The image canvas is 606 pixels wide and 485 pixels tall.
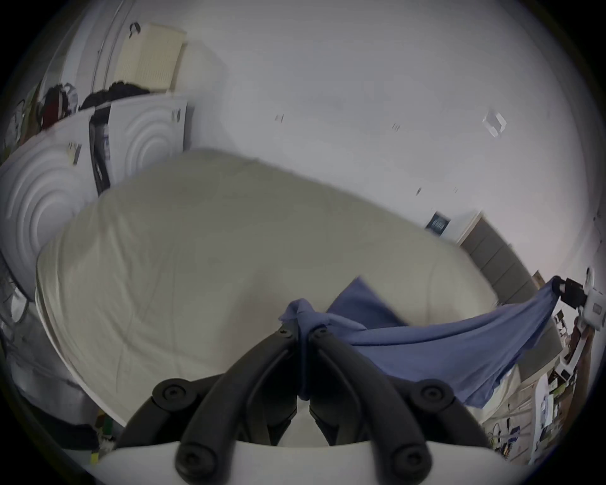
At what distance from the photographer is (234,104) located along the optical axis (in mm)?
830

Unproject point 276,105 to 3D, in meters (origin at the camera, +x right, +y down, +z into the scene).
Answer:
(-0.151, -0.787, 0.824)

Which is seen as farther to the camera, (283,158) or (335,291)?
(283,158)

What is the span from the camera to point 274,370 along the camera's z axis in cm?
6.5

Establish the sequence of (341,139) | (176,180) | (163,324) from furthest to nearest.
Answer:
(341,139)
(176,180)
(163,324)

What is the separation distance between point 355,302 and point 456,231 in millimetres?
1281

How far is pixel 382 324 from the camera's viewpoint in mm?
398

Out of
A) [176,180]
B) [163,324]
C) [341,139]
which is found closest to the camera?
[163,324]

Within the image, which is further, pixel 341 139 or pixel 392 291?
pixel 341 139

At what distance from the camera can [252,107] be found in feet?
2.753

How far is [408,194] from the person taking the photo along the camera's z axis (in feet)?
3.316

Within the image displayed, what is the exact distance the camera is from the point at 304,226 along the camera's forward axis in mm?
630

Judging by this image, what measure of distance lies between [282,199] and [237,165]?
418 mm

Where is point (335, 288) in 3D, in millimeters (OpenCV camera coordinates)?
(85, 119, 458)

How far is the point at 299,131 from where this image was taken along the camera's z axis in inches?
35.63

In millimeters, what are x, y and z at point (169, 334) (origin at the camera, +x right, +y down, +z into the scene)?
(-243, 167, 239)

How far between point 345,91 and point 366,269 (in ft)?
3.035

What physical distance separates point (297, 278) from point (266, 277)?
0.077 meters

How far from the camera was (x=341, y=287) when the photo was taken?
18.34 inches

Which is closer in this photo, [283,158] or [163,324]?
[163,324]

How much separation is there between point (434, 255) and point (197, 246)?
1104 mm

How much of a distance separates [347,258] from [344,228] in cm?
18.9

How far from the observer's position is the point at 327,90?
740mm
